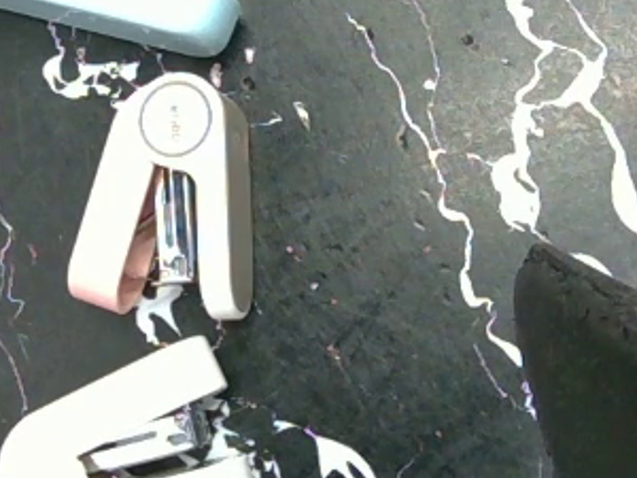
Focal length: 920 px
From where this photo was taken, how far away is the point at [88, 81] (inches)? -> It's roughly 10.8 in from the lens.
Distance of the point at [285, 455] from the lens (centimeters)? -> About 25.8 cm.
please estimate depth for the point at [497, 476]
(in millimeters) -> I'd say 249 mm.
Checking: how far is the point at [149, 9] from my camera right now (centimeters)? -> Depth: 24.4 cm.
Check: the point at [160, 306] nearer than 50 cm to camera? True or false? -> True
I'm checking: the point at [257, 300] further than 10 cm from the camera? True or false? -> True
